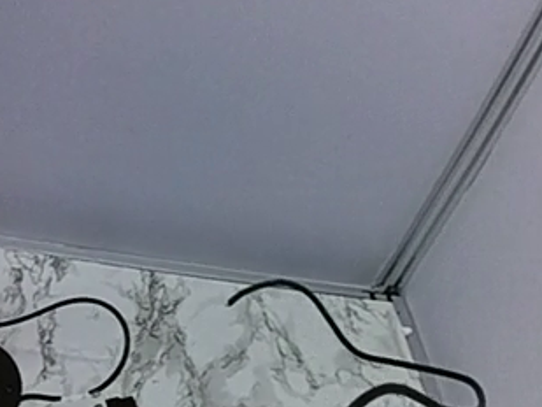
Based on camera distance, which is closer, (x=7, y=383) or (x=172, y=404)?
(x=7, y=383)

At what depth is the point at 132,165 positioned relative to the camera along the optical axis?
29.33 inches

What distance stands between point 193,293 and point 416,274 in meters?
0.341

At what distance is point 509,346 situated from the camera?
661mm

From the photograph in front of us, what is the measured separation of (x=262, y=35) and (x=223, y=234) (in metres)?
0.292

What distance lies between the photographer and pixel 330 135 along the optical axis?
2.508 ft

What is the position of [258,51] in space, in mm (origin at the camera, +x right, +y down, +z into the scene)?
(-15, -174, 680)

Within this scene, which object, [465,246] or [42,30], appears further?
[465,246]

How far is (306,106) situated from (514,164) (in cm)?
27.2

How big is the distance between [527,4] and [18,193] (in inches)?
27.12

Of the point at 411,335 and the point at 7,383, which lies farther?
the point at 411,335

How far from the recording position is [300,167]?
0.790 meters

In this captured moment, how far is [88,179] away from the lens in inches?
29.48

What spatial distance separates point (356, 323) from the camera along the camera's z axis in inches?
31.91

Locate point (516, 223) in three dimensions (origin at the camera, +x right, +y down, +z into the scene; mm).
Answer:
(299, 22, 696)

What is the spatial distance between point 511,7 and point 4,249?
0.693m

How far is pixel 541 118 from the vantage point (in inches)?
26.92

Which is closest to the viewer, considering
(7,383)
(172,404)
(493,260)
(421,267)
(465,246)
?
(7,383)

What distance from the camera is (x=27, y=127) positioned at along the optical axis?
2.258 feet

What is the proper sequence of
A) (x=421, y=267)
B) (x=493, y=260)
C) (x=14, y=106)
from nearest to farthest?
(x=14, y=106) → (x=493, y=260) → (x=421, y=267)

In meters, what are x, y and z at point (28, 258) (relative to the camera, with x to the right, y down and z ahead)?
(-0.298, 0.065, 0.704)

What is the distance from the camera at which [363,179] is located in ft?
2.675

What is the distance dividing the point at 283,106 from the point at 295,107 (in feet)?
0.051
